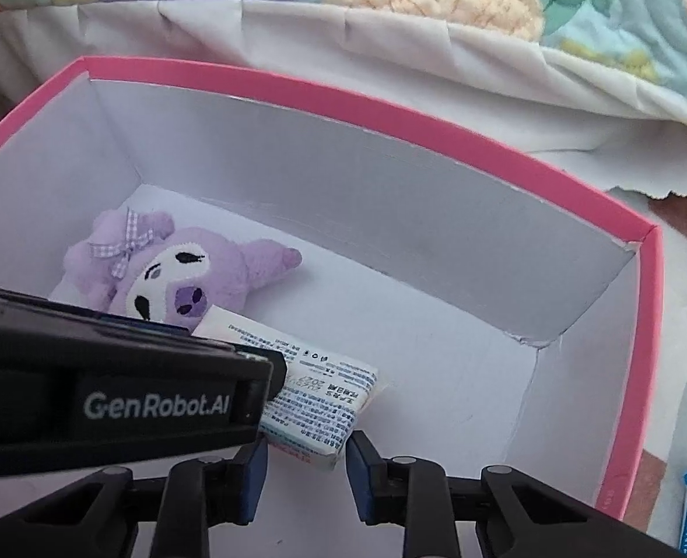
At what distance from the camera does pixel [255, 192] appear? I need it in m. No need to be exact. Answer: ~0.22 m.
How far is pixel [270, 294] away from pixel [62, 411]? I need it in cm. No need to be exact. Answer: ~18 cm.
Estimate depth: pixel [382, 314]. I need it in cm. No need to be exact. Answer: ~22 cm.
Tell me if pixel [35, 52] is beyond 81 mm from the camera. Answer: Yes.
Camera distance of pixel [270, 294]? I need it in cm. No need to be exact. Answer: ~22 cm.
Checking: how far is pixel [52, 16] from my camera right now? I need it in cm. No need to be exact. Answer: ~18 cm.
